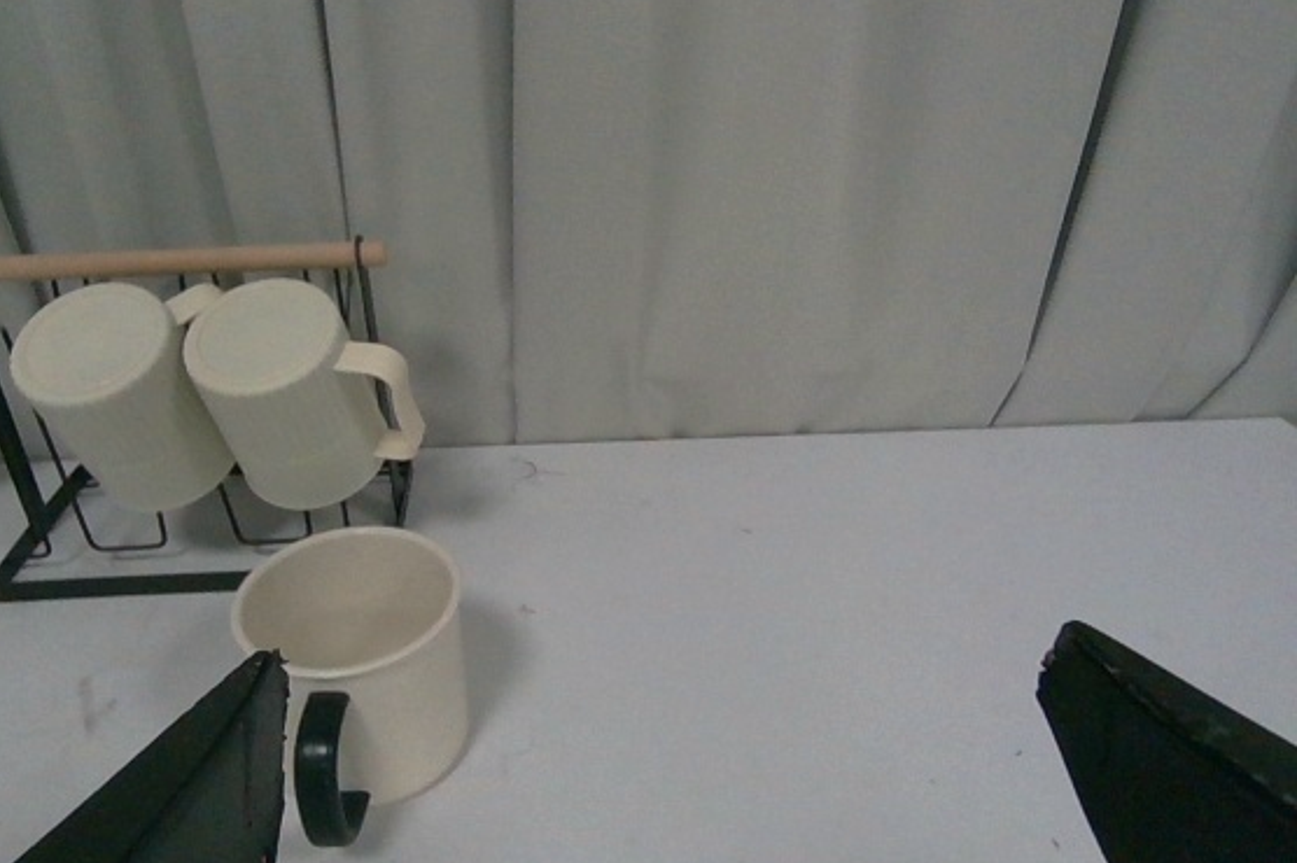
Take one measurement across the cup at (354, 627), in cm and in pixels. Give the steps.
Physical size ≈ 12.0 cm
Opposite edges: (322, 535), (414, 794)
Size in pixels = √((414 - 322)² + (794 - 535)²) = 275 px
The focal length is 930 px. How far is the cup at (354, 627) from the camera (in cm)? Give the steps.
Distance from the camera = focal length × physical size / size in pixels = 930 × 12.0 / 275 = 40.6 cm
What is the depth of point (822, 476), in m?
0.609
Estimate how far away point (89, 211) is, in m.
0.534
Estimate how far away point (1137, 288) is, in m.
0.575
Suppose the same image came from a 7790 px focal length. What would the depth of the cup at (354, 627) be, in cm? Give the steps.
Distance from the camera = focal length × physical size / size in pixels = 7790 × 12.0 / 275 = 339.9 cm
